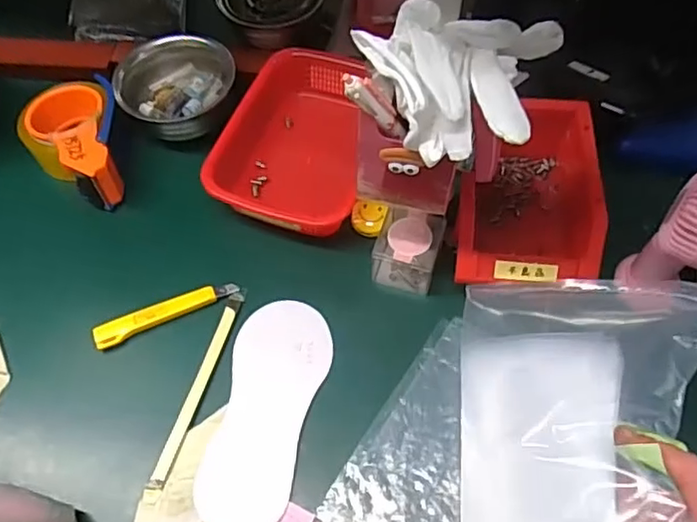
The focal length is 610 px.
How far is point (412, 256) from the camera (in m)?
0.542
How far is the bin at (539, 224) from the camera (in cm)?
57.9
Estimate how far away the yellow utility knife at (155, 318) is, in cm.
55.9
